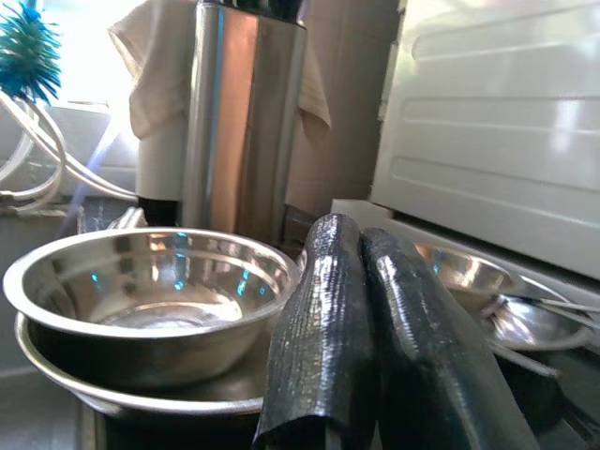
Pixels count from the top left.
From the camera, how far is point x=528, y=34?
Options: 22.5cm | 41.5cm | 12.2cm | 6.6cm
41.5cm
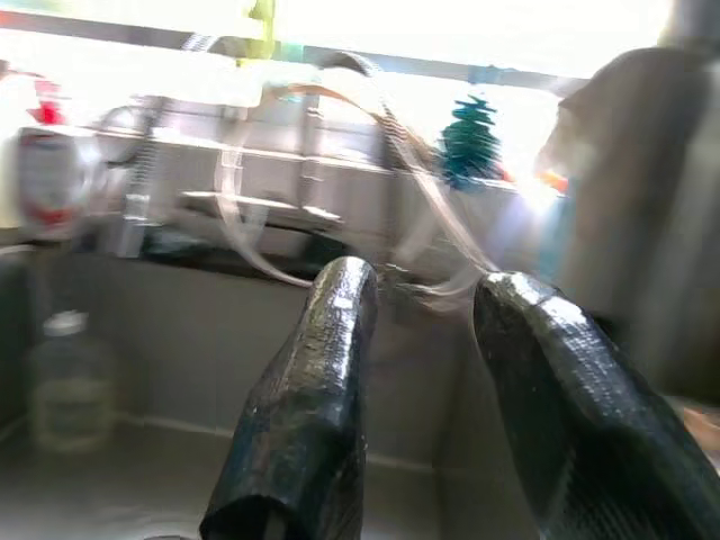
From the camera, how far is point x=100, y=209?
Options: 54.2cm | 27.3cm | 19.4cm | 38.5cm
54.2cm
